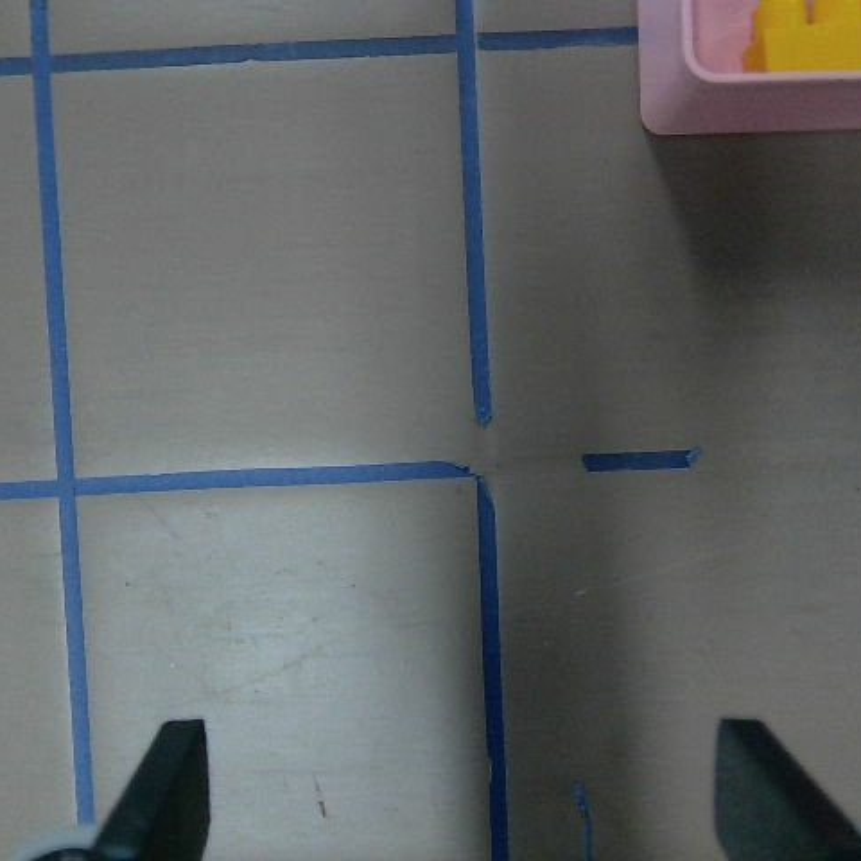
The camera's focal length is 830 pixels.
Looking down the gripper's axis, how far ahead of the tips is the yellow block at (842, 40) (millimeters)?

309

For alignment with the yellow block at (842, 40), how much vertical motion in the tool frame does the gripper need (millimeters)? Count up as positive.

+233

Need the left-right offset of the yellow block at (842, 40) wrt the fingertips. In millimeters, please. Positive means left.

-218

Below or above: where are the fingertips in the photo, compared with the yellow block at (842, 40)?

below

